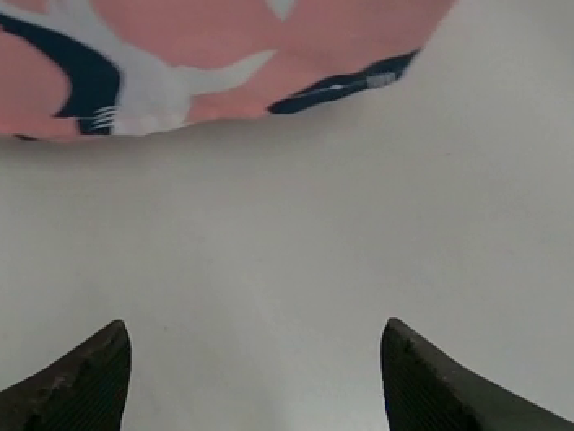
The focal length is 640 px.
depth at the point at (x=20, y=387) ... 102 millimetres.
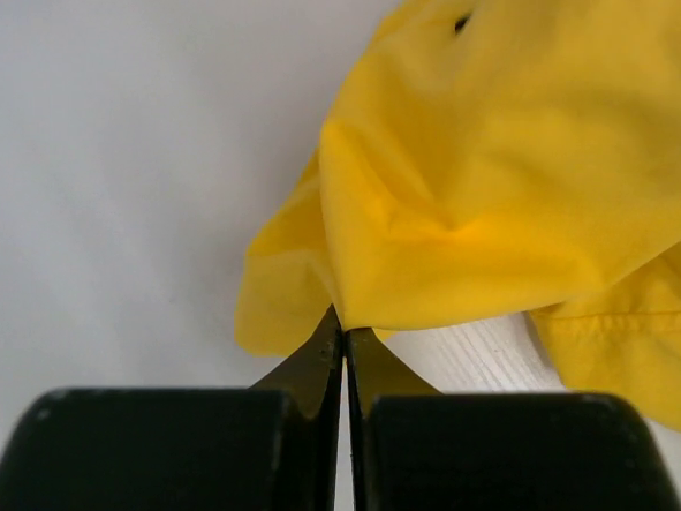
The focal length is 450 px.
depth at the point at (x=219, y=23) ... 264 millimetres.
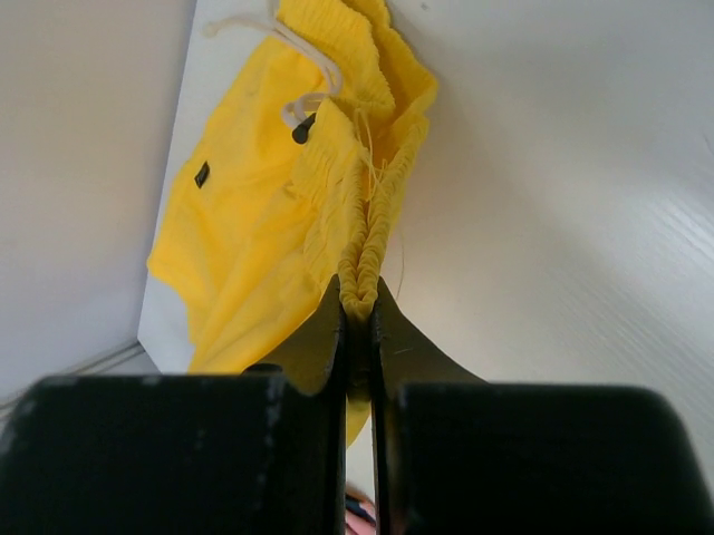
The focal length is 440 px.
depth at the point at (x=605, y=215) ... 268 millimetres.
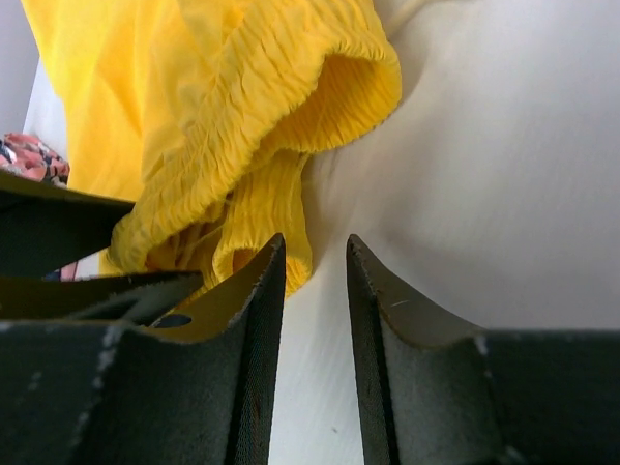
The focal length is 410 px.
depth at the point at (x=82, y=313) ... 141 millimetres.
